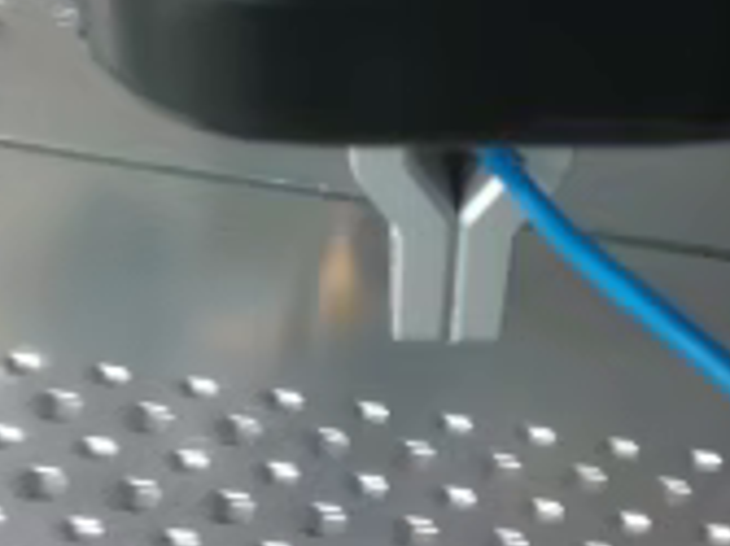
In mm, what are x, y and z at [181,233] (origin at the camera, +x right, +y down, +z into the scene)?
(-46, -10, 334)

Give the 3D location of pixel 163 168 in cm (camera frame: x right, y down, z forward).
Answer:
(-5.3, -2.8, 34.8)

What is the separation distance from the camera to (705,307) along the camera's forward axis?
35.0 cm

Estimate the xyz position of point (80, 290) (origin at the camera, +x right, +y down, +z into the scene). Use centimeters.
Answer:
(-6.8, 0.4, 31.6)

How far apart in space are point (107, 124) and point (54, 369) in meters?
0.082

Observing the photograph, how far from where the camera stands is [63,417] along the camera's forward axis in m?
0.292

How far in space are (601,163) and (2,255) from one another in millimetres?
169

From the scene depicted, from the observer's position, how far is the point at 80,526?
0.905 ft

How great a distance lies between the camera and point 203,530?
0.280m

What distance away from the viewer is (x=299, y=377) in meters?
0.311

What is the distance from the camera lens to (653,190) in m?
0.377

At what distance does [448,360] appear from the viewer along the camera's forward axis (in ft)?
1.058

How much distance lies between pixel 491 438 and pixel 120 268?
0.098 metres

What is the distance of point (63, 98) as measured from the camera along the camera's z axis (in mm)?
359

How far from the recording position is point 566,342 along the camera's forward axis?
0.333 m

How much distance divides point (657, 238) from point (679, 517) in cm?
8.9

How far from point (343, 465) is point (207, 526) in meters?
0.034
